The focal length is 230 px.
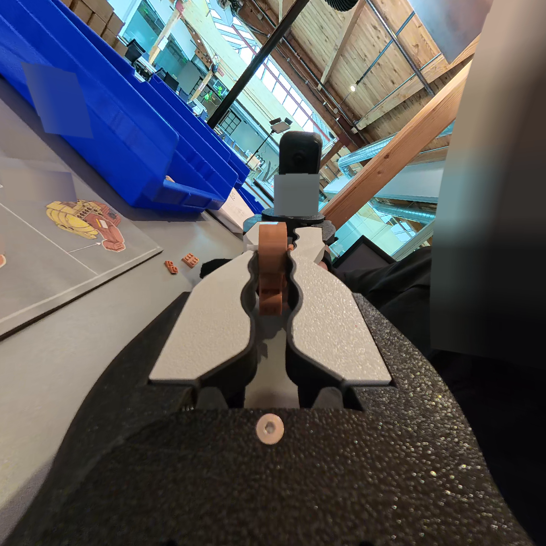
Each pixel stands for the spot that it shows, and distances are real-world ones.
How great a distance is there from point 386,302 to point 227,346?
334 millimetres

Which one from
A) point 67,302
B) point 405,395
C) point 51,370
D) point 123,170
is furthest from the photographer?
point 123,170

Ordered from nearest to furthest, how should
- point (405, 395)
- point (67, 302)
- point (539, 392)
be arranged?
point (405, 395)
point (67, 302)
point (539, 392)

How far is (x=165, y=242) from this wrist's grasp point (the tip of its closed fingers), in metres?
0.190

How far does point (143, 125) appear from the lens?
0.243 m

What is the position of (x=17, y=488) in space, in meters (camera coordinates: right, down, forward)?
(-0.092, 0.078, 0.083)

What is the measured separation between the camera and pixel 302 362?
68 mm

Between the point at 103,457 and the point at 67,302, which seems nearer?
the point at 103,457

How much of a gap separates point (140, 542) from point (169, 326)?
5.1 cm

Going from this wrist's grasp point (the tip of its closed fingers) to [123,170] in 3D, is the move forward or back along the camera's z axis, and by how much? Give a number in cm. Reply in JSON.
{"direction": "forward", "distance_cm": 12.0}

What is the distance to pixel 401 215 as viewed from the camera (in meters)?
4.524

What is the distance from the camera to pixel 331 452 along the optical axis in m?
0.046

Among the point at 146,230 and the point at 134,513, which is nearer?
the point at 134,513

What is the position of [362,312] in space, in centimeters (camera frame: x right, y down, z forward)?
(3.3, 1.5, 8.5)

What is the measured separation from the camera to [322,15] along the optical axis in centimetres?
364.1

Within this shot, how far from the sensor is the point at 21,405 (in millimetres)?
98

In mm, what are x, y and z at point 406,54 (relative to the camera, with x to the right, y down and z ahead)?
(1604, -2621, 2751)

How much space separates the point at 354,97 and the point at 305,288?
600.0 centimetres

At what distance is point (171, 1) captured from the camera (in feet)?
16.018

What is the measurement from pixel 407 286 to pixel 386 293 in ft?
0.110

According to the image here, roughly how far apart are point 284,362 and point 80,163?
0.333 metres

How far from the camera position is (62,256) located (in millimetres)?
159

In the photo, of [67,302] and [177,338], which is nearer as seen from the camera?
[177,338]

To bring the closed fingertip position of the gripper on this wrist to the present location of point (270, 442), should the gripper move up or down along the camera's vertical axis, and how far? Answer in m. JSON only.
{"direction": "down", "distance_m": 0.048}

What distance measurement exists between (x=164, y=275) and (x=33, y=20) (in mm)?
300

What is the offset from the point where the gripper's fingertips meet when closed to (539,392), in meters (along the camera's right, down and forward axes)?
(0.220, 0.109, 0.046)

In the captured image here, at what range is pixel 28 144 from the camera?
22.2cm
